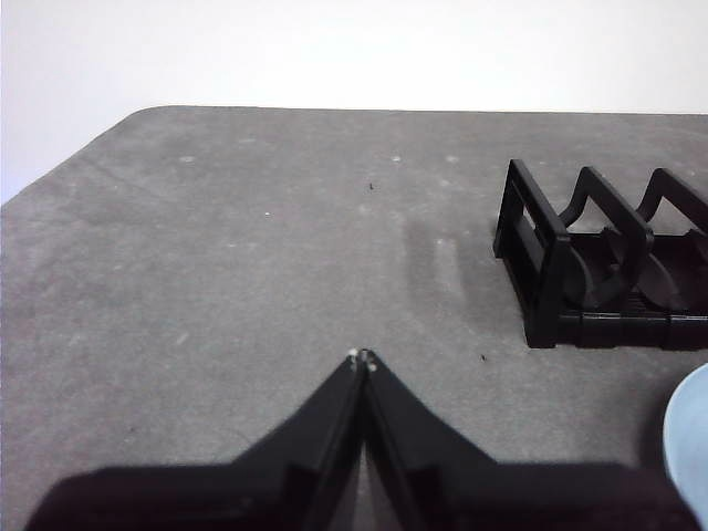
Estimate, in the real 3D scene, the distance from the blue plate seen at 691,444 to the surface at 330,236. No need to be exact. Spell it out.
twenty-eight centimetres
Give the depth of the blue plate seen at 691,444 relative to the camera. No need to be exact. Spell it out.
twenty-five centimetres
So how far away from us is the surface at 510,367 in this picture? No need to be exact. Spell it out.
thirty centimetres
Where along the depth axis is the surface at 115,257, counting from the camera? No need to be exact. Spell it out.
thirty-nine centimetres
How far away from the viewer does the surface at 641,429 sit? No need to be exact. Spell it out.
twenty-six centimetres
